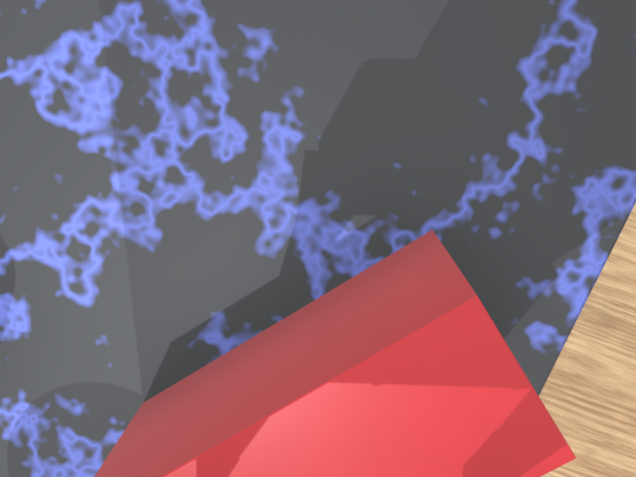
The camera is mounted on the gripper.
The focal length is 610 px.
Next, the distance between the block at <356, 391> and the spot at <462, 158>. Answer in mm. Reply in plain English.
Measured in 3D, the distance from the block at <356, 391> to the spot at <462, 158> is 105 millimeters.

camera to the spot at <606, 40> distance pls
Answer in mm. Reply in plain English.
The z-distance from the camera to the spot at <606, 40> is 214 millimeters.

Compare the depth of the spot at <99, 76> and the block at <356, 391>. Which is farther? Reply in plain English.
Comparing the spot at <99, 76> with the block at <356, 391>, the object at greater depth is the spot at <99, 76>.

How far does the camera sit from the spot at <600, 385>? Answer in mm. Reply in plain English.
In this image, the depth of the spot at <600, 385> is roughly 925 millimeters.

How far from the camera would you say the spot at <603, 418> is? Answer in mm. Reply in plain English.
The range from the camera to the spot at <603, 418> is 937 millimeters.

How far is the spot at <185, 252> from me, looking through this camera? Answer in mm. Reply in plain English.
In camera coordinates, the spot at <185, 252> has a depth of 238 millimeters.

